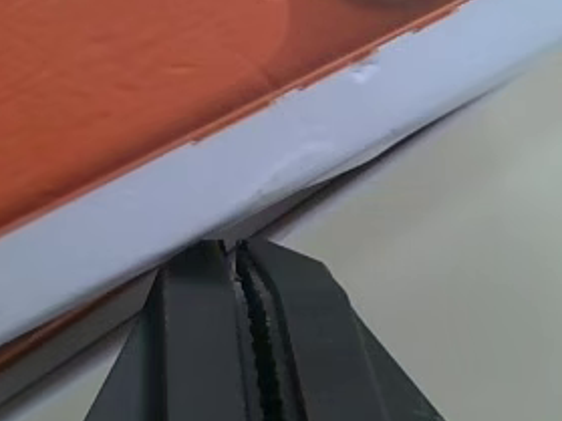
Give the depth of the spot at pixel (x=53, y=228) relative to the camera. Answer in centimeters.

about 7.9 cm

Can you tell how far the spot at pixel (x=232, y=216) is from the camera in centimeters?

about 8.6 cm

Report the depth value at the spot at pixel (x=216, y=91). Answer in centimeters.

about 9.4 cm

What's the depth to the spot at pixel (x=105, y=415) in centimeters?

about 6.8 cm

